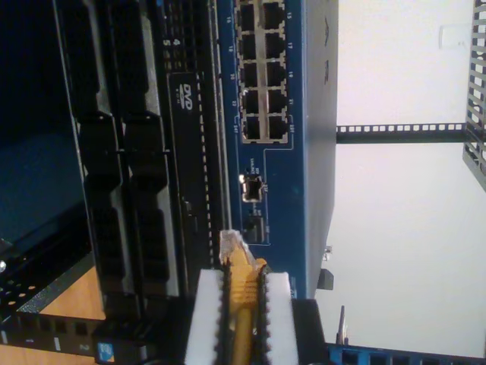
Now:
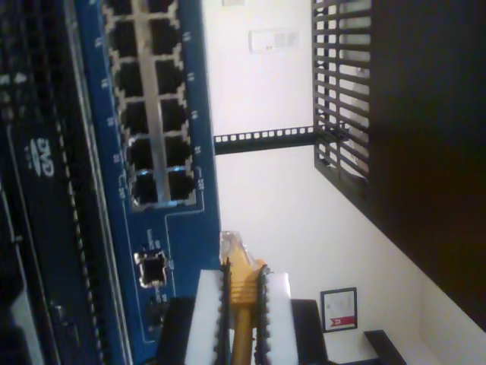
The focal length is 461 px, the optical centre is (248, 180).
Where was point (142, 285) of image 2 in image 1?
[244, 200]
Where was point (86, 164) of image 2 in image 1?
[212, 104]
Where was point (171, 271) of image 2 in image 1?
[266, 192]
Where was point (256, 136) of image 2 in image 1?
[415, 129]
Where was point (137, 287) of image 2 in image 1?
[240, 200]
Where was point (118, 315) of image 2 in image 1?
[224, 217]
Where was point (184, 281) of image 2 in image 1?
[274, 202]
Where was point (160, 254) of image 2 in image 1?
[258, 178]
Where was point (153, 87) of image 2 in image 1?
[262, 53]
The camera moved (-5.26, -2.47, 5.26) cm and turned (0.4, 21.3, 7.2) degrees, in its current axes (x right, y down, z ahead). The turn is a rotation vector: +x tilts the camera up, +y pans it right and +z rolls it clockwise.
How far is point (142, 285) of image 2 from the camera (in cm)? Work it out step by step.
Match in image 1: (244, 200)
Lens distortion: small
Corrected for the turn = (244, 200) rotated by (-0.4, -21.3, -7.2) degrees = (67, 217)
Shift in x = 67 - 142 = -75 px
Pixels from centre = 67 - 248 = -181 px
Depth = (focal length * move right - pixels from centre * move ahead) / shift = (461 * (-5.26) - (-181) * 5.26) / (-75) = (-2424.86 - (-952.06)) / (-75) = -1472.8 / (-75) = 19.6 cm
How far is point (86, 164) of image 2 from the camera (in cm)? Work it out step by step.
Match in image 1: (212, 104)
Lens distortion: small
Corrected for the turn = (212, 104) rotated by (-0.4, -21.3, -7.2) degrees = (15, 116)
Shift in x = 15 - 86 = -71 px
Pixels from centre = 15 - 248 = -233 px
Depth = (focal length * move right - pixels from centre * move ahead) / shift = (461 * (-5.26) - (-233) * 5.26) / (-71) = (-2424.86 - (-1225.58)) / (-71) = -1199.28 / (-71) = 16.9 cm
